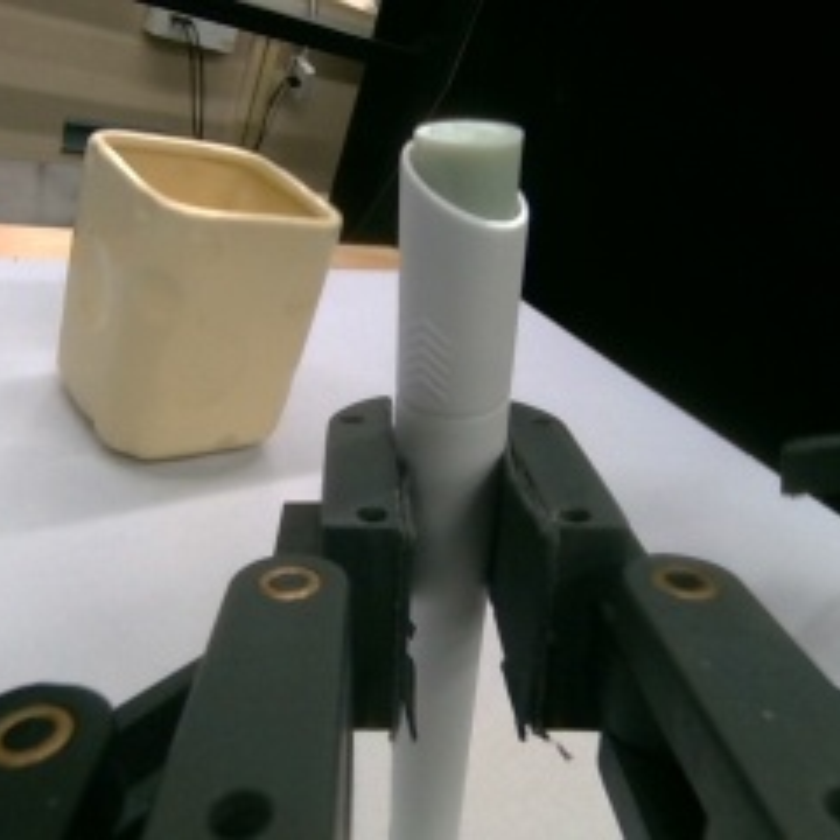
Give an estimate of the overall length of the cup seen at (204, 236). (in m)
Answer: 0.134
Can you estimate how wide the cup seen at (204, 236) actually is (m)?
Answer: 0.093
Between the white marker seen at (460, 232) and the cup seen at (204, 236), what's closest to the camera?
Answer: white marker
